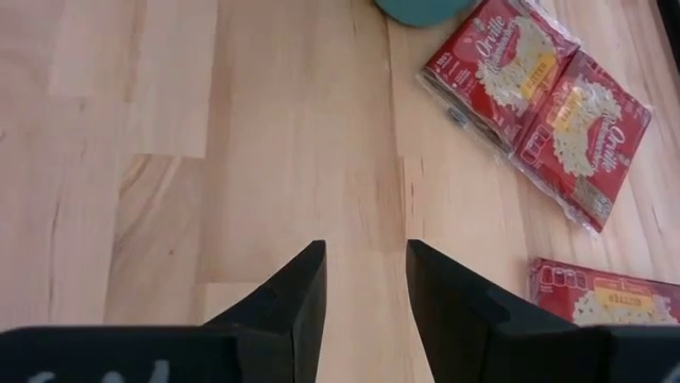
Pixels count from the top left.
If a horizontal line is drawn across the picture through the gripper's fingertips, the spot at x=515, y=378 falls below it.
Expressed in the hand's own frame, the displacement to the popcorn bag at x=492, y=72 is 5in to the right, 2in up and 9in forward.
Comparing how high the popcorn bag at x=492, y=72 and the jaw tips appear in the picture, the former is higher.
